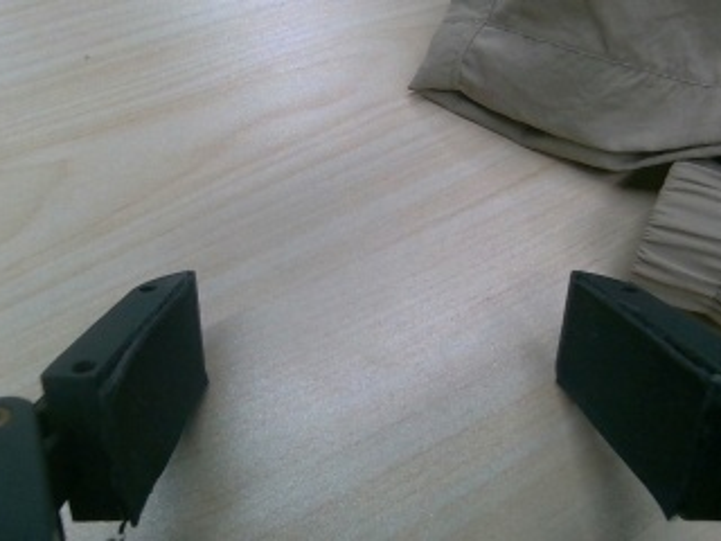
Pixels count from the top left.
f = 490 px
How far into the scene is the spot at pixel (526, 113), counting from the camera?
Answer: 14.2 cm
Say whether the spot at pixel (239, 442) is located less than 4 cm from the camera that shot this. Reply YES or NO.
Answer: NO
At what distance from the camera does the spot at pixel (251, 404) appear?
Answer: 10.0 cm
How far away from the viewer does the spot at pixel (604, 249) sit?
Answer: 12.6 cm
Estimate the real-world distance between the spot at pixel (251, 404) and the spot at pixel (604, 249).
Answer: 9.4 cm
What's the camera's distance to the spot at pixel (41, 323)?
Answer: 10.5 cm
